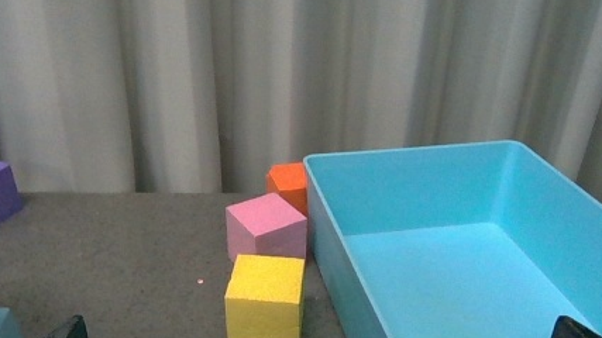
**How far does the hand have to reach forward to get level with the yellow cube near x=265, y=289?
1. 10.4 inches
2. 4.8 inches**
1.

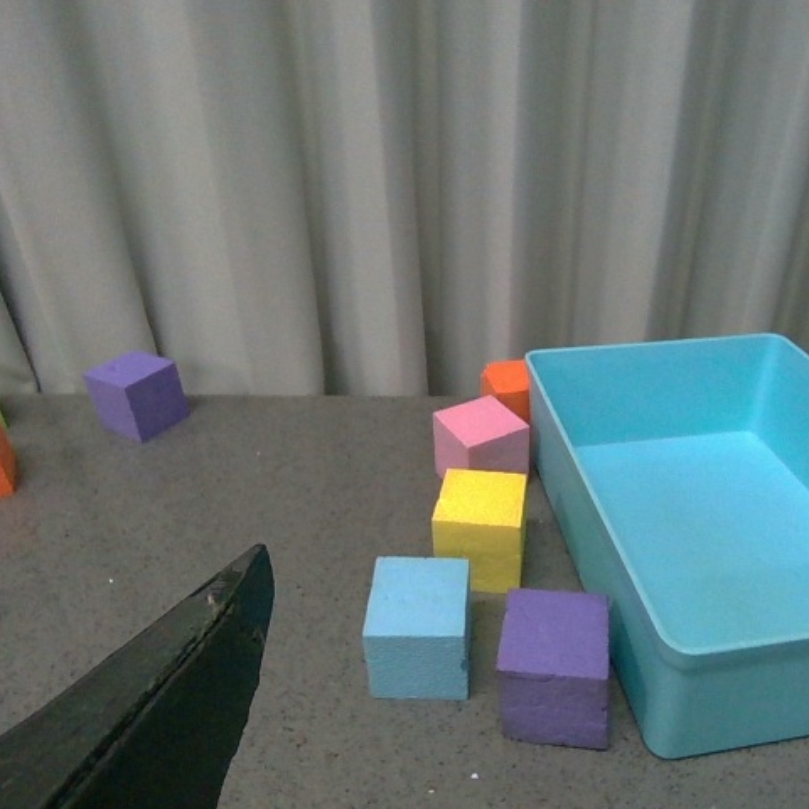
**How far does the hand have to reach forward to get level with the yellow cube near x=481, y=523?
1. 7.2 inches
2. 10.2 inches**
2.

